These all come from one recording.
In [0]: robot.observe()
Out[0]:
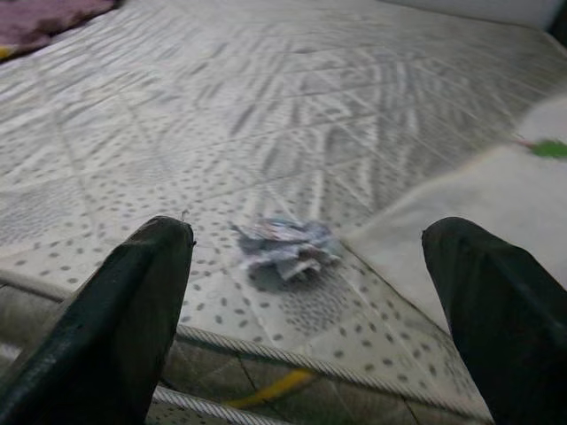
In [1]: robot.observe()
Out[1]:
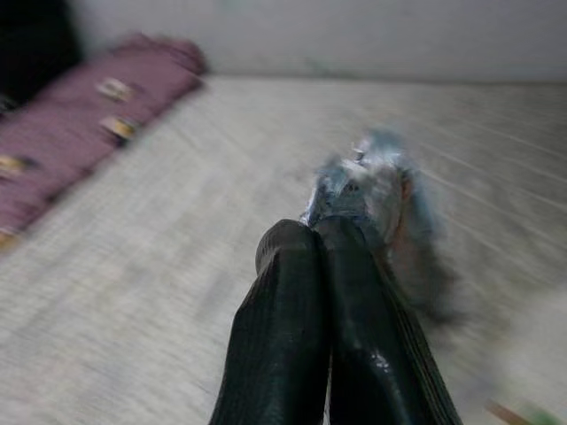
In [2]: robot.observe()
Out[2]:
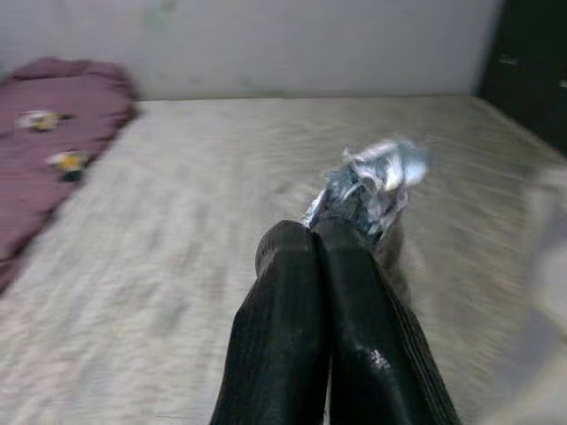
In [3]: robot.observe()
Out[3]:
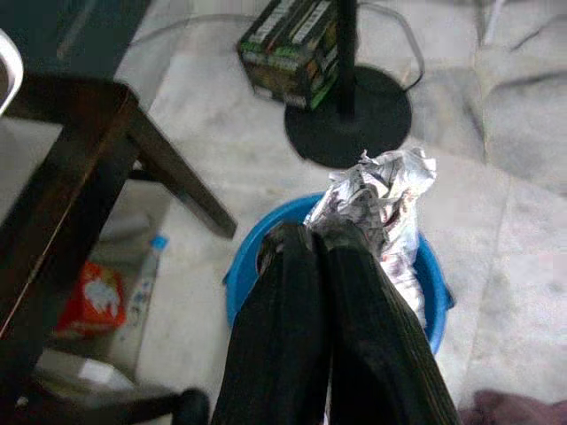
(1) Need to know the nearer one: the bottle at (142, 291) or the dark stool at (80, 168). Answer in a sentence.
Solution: The dark stool is closer.
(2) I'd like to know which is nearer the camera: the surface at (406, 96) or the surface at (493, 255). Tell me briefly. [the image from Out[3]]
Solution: Looks like the surface at (493, 255).
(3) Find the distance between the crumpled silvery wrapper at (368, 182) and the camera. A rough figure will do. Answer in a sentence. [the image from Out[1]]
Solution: I'd estimate 118 millimeters.
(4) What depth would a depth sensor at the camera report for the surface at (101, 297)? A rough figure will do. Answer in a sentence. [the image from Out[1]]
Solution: It's about 533 millimeters away.
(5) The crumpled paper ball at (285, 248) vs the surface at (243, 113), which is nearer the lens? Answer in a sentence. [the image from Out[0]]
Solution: That would be the crumpled paper ball at (285, 248).
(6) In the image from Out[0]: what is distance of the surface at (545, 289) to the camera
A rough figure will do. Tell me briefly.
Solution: Maybe 65 millimeters.
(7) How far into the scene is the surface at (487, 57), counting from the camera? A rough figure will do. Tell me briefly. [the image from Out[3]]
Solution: About 815 millimeters from the camera.
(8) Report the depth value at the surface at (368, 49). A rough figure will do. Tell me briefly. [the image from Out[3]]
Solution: Around 877 millimeters.
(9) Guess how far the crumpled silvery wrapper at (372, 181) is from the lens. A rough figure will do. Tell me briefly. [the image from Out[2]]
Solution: 115 millimeters from the camera.
